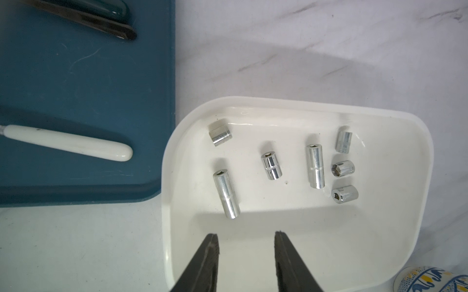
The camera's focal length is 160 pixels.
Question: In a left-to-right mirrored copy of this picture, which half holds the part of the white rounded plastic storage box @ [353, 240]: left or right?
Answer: left

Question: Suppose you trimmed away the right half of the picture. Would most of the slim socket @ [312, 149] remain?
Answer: no

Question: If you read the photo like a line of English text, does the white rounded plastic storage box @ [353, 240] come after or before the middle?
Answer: after

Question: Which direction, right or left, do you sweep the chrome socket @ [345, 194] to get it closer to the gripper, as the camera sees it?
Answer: left

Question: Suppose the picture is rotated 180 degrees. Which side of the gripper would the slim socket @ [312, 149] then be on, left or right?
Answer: left

